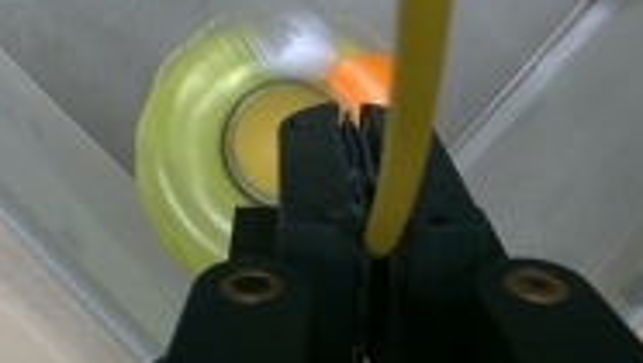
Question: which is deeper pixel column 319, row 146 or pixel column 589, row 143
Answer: Pixel column 589, row 143

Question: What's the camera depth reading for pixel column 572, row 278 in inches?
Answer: 3.0 in

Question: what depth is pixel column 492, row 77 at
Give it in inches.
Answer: 14.6 in

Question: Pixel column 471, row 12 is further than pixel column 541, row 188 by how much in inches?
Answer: 3.4 in

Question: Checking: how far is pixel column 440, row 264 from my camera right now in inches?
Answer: 3.2 in

